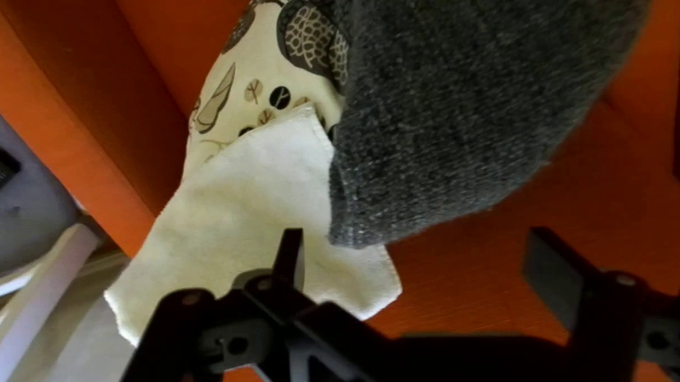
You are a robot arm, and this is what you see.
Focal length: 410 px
### If I'm looking through this camera, how far away is the spot at <354, 213>, in cm?
20.4 cm or so.

### Which of the spot at <379, 225> or the spot at <90, 224> is the shorter distance from the camera?
the spot at <379, 225>

### what is distance of the spot at <629, 139> to the camera
(in cm)
Estimated at 43.6 cm.

